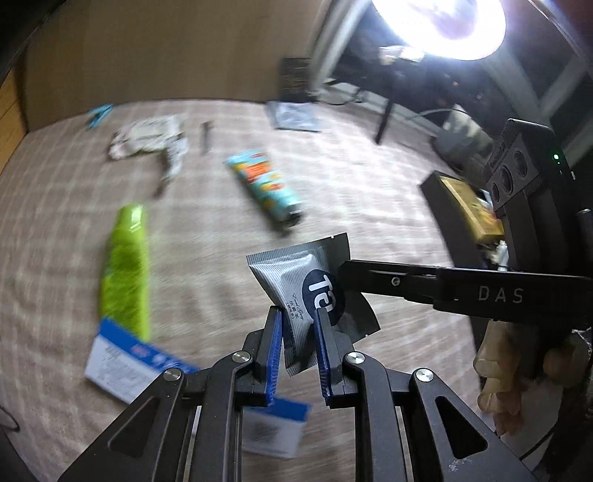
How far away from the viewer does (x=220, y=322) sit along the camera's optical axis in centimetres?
17.4

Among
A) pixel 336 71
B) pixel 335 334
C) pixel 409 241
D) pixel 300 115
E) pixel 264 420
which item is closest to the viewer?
pixel 335 334

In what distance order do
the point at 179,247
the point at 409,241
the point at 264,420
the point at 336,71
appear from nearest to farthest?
the point at 264,420, the point at 179,247, the point at 409,241, the point at 336,71

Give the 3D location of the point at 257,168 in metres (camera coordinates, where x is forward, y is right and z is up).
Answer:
(0.250, -0.043, 0.092)

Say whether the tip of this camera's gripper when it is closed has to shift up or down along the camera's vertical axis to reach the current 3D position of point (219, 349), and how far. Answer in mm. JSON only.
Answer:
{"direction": "down", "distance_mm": 47}

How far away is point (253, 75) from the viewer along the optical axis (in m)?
0.291

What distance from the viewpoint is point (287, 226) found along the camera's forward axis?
0.235 metres

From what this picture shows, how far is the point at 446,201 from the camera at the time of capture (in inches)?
12.03

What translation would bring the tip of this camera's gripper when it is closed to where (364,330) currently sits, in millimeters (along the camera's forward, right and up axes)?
(13, 48, -22)

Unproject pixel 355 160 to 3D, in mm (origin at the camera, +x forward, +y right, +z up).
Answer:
(328, 96, 137)

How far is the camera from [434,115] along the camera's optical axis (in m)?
0.511

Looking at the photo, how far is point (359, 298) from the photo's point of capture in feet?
0.473

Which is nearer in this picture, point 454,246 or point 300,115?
point 454,246

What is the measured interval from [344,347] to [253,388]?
1.61 inches

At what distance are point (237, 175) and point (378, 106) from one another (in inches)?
17.90

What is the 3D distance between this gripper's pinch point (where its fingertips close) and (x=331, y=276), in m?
0.032

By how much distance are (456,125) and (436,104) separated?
13.7cm

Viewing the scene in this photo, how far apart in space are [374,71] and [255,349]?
1.945 ft

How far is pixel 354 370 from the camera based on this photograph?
70 mm

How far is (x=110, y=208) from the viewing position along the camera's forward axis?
180 mm

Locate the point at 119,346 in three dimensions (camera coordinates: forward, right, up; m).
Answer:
(0.128, -0.139, -0.079)

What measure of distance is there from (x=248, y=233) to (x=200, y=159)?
0.384ft

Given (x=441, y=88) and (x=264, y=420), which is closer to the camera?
(x=264, y=420)

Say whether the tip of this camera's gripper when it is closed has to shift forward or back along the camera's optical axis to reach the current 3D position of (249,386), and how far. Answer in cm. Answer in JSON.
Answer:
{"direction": "back", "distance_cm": 6.7}

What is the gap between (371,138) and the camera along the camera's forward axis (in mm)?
383

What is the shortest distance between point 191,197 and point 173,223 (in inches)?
1.40

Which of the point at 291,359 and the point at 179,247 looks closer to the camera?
the point at 291,359
